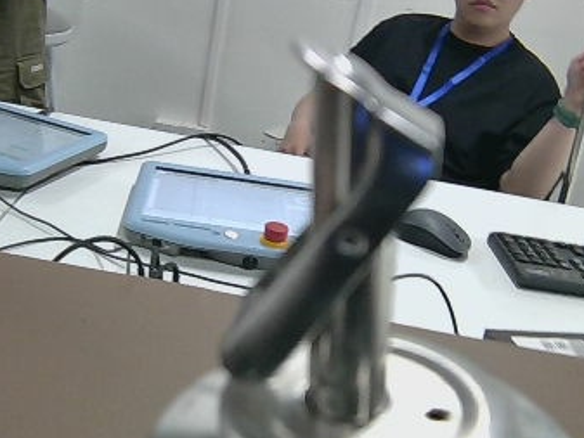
Q: Estimate depth: the surface at [363, 267].
A: Around 6.8 inches.
Q: With the surface at [583, 395] as zero, what's the depth of the surface at [279, 168]?
A: Around 23.7 inches.
Q: For this photo, is the surface at [342, 277] or the surface at [116, 352] closer to the camera?
A: The surface at [342, 277].
Q: Camera distance of the surface at [38, 33]?
A: Around 65.9 inches.
Q: what is distance of the surface at [37, 307] to the camera
A: Around 22.3 inches.
Q: What distance is there between the surface at [363, 267] and the surface at [279, 168]?
A: Around 41.1 inches.
Q: What is the direct line distance between the surface at [583, 395] and the surface at [38, 33]?
A: Around 55.4 inches.
